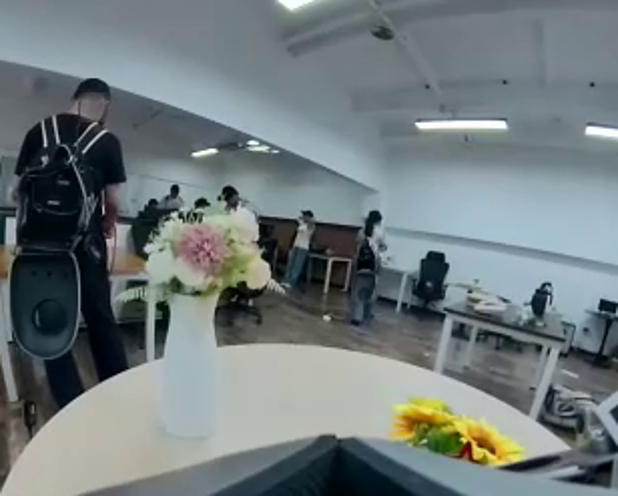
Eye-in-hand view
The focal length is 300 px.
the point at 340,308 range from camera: 4.401 meters.
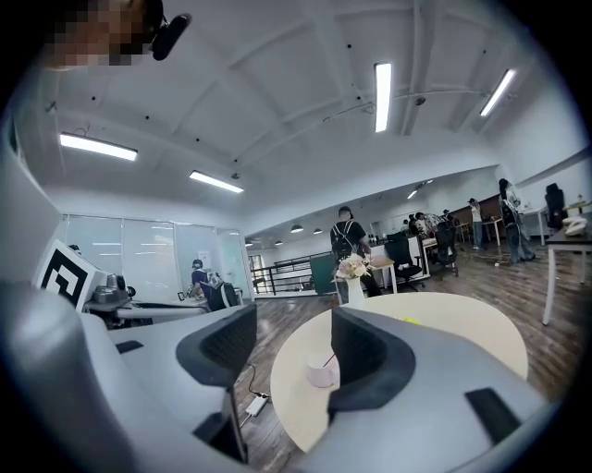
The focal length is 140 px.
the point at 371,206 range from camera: 5.205 meters.
